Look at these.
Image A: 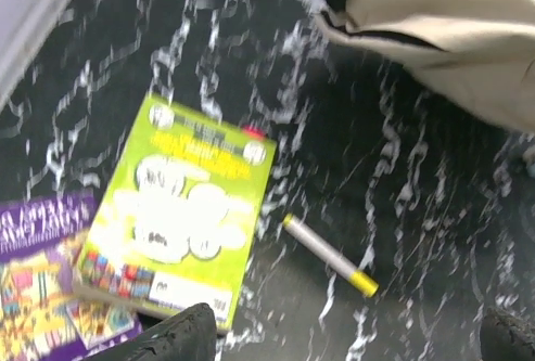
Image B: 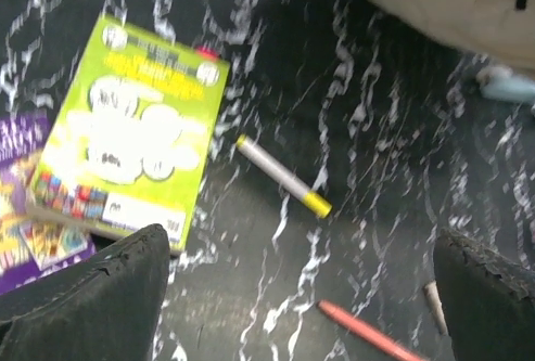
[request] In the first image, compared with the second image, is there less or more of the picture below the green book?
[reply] less
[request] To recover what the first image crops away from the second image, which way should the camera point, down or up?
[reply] down
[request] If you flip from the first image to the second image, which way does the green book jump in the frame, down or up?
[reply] up
